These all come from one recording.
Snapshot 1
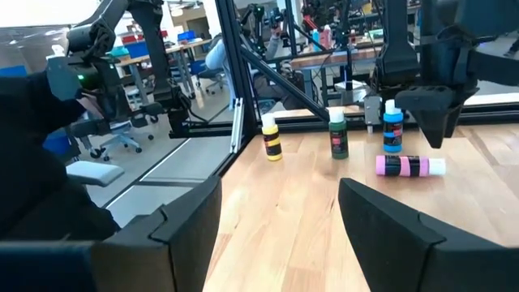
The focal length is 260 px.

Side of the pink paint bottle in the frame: right.
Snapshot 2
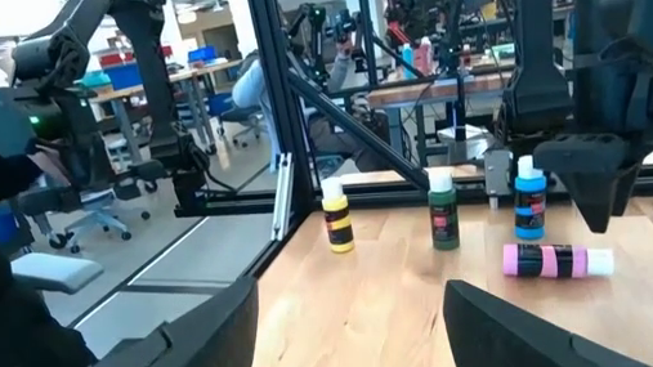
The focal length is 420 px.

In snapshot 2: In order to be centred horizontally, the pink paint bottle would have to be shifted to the left.
